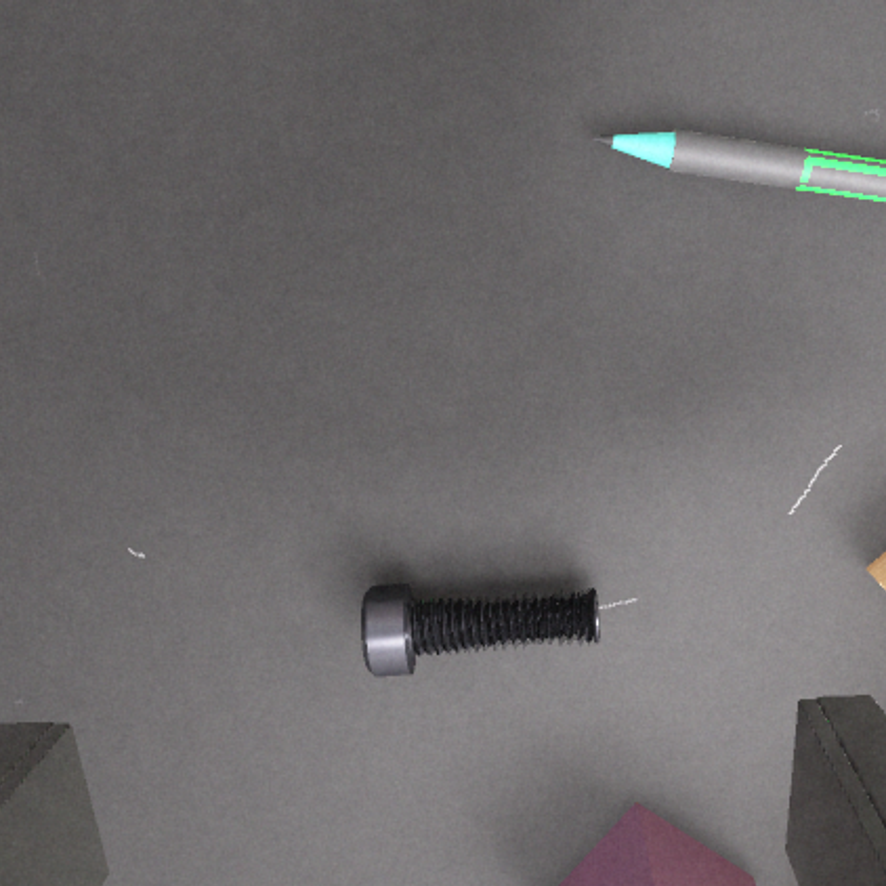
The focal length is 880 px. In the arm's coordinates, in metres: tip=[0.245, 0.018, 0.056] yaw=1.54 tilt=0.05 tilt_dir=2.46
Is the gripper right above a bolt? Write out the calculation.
Bolt: at (465, 624)
Going straight down, the gripper lands at: (477, 474)
Gap right in the picture ≈ -0.003 m
Gap up in the picture ≈ -0.027 m
Picture right, in the arm's axes = (cos(yaw), sin(yaw)) = (cos(1.54), sin(1.54)) = (0.031, 1.000)
Picture up, in the arm's axes = (-sin(yaw), cos(yaw)) = (-1.000, 0.031)
Move = gap right × picture right + gap up × picture up = -0.003 × (0.031, 1.000) + (-0.027) × (-1.000, 0.031) = (0.027, -0.004) m
New position = tip + move = (0.245, 0.018) + (0.027, -0.004) = (0.272, 0.014) m
Distance to move = √(0.027² + (-0.004)²) = 0.027 m
Lined up (within 0.02 m)? 0.027 ≥ 0.02, so no
